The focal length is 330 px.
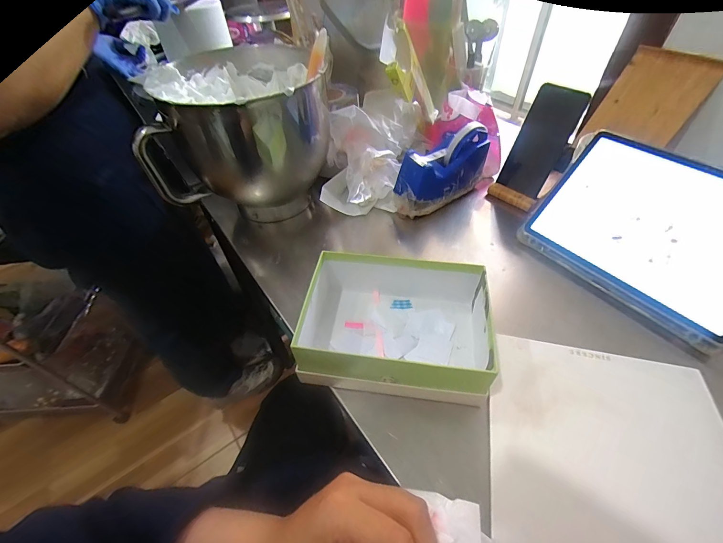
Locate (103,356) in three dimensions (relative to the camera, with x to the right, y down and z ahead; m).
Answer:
(-0.806, 0.266, 1.032)

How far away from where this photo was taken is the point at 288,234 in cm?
58.4

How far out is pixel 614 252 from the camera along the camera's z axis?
42.4 centimetres

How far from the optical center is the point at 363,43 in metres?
0.740

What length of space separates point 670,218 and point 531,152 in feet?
0.685

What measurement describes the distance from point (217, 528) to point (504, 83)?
8.663ft

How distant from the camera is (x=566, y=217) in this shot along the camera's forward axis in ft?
1.514

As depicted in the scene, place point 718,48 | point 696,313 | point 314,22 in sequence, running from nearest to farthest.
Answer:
point 696,313, point 718,48, point 314,22

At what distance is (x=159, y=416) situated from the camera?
100.9 centimetres

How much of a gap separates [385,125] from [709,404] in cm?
52.2

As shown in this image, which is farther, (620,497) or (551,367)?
(551,367)

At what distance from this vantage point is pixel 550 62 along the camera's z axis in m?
1.873

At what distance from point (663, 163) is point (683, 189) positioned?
0.040m

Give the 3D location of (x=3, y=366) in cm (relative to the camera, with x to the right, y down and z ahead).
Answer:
(-80.7, 21.5, 74.4)

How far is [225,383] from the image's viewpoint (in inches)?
49.01

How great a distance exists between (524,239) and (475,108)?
0.804ft

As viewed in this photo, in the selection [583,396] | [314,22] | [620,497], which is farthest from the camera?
[314,22]

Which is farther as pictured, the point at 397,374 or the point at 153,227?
the point at 153,227

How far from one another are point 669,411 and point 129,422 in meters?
1.280

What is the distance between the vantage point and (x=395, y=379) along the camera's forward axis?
1.077 ft

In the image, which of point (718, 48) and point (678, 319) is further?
point (718, 48)

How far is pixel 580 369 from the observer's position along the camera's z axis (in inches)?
13.86

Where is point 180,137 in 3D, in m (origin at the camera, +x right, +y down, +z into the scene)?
(-0.243, -0.179, 0.442)
